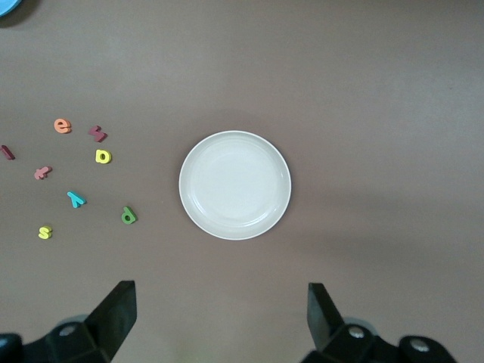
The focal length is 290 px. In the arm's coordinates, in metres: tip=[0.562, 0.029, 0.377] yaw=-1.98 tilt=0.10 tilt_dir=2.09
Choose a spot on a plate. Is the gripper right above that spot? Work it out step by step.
Plate: at (234, 183)
Where the gripper would land: (247, 175)
Offset right in the picture: about -0.023 m
Offset up in the picture: about -0.014 m
Picture right, in the arm's axes = (cos(yaw), sin(yaw)) = (cos(-1.98), sin(-1.98)) = (-0.398, -0.917)
Picture up, in the arm's axes = (-sin(yaw), cos(yaw)) = (0.917, -0.398)
Move = offset right * picture right + offset up * picture up = -0.023 * (-0.398, -0.917) + (-0.014) * (0.917, -0.398) = (-0.004, 0.027) m
New position = tip + move = (0.562, 0.029) + (-0.004, 0.027) = (0.558, 0.056) m
Length of the move = sqrt((-0.004)^2 + 0.027^2) = 0.027 m
Lined up (within 0.02 m)? 0.027 >= 0.02, so no
